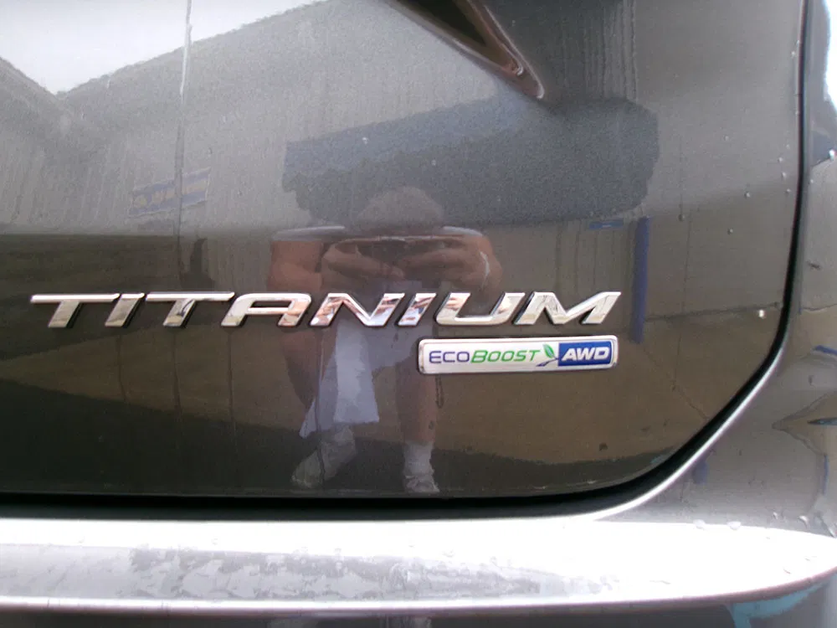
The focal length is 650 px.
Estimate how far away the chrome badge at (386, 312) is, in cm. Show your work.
Endpoints: (29, 301), (618, 301)
True size ≈ 30.3 cm
Size in the image = 618 - 29 = 589 px
Depth = focal length · true size / size in the image = 650 · 30.3 / 589 = 33.4 cm
